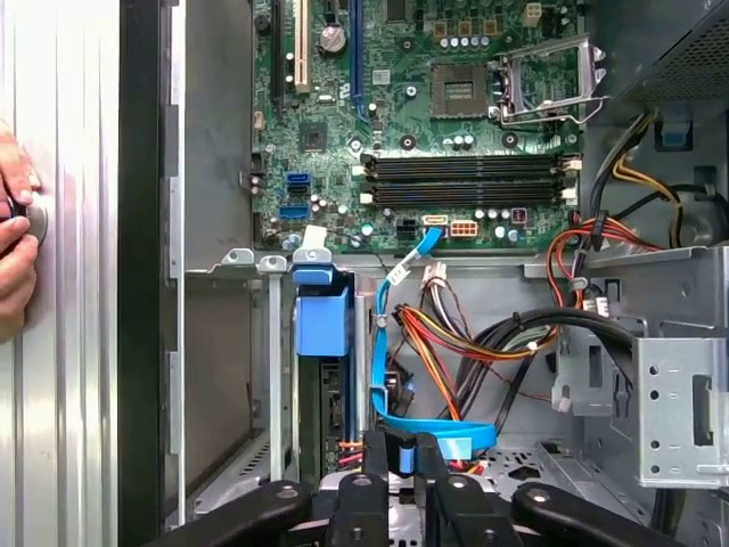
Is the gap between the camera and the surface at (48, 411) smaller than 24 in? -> yes
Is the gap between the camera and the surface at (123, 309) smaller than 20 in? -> yes
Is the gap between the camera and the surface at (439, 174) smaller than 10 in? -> no
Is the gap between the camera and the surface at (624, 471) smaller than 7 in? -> no
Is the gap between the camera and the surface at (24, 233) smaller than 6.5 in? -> no
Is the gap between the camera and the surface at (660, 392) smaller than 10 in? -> yes
